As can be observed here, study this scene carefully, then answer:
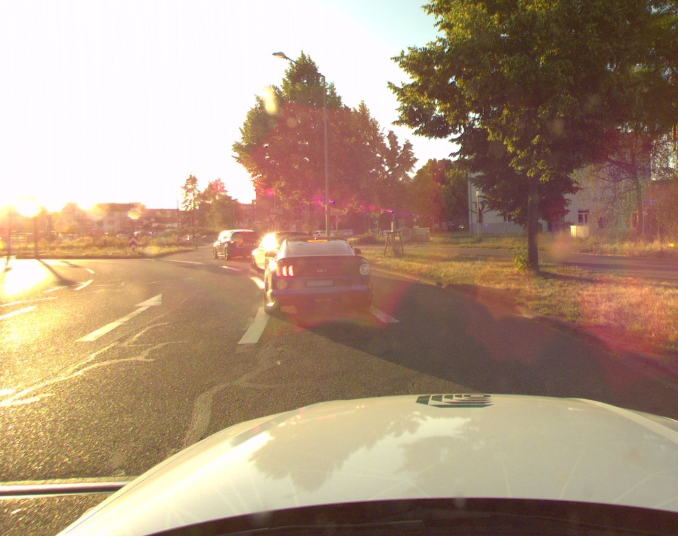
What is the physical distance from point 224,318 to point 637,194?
27.2 metres

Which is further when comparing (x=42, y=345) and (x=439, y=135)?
(x=439, y=135)

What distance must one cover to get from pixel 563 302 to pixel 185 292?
27.5 feet

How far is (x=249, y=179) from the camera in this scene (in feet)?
97.4

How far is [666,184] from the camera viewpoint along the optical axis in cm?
2150

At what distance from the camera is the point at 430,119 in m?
13.5

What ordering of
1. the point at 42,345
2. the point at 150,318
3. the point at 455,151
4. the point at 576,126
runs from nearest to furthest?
the point at 42,345, the point at 150,318, the point at 576,126, the point at 455,151

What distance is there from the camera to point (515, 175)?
22573mm

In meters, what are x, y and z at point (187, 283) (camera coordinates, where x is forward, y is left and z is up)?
(13.70, 3.86, -0.33)

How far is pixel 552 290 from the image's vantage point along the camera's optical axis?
27.1ft

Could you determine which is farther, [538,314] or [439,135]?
[439,135]

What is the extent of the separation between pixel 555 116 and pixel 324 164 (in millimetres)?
20052

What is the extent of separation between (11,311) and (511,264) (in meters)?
12.1

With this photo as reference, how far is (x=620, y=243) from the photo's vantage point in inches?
633

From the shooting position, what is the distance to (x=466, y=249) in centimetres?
2320

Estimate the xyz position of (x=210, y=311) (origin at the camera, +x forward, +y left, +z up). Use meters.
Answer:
(8.85, 2.11, -0.71)

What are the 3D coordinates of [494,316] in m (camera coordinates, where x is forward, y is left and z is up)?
(6.95, -2.47, -0.78)

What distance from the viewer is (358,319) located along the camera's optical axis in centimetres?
745

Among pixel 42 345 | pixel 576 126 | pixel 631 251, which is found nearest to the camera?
pixel 42 345

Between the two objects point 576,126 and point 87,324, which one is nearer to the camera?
point 87,324

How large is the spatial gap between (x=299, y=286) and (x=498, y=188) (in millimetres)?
17895

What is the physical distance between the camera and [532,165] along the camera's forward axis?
32.5 feet

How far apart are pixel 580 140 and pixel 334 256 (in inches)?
270
